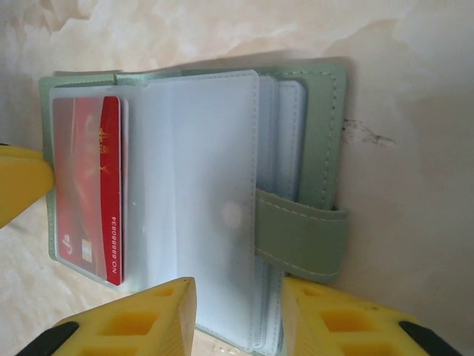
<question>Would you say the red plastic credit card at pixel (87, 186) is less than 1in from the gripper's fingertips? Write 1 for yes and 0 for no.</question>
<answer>0</answer>
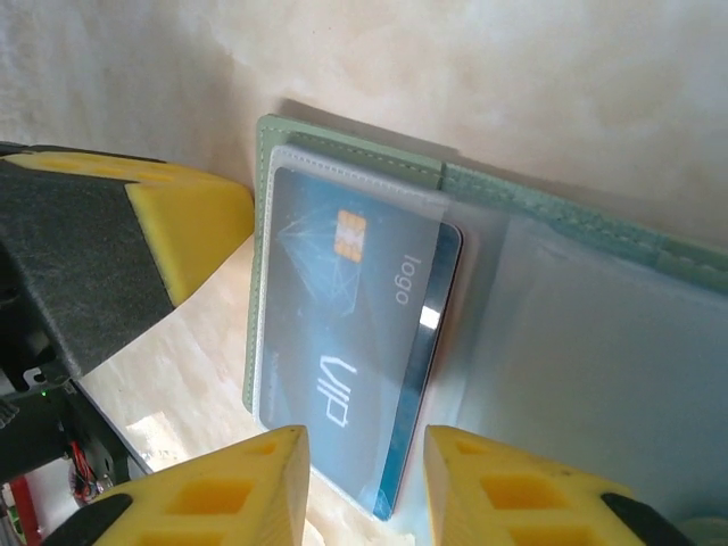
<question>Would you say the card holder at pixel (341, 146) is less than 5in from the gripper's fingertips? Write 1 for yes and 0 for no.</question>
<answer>1</answer>
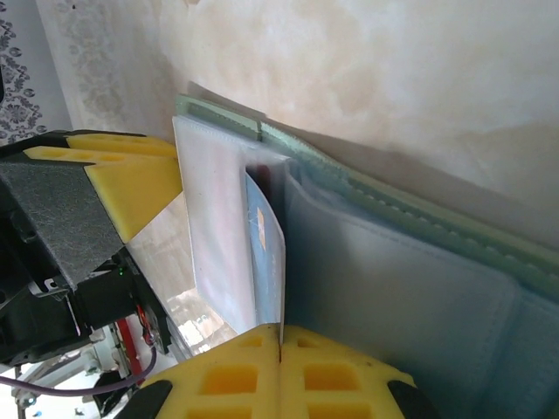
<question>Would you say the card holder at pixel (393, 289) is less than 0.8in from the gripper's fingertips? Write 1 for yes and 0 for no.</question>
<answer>0</answer>
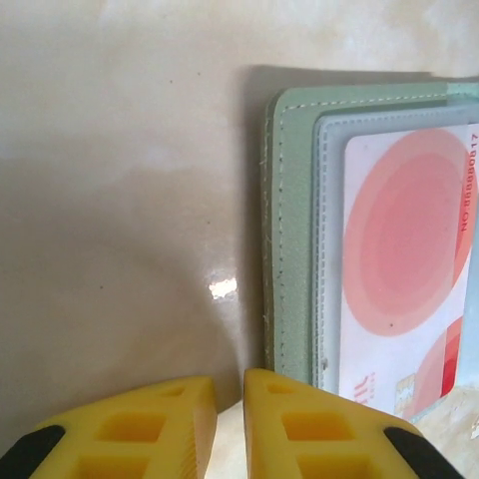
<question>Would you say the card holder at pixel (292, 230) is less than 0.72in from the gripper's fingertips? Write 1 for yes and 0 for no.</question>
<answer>0</answer>
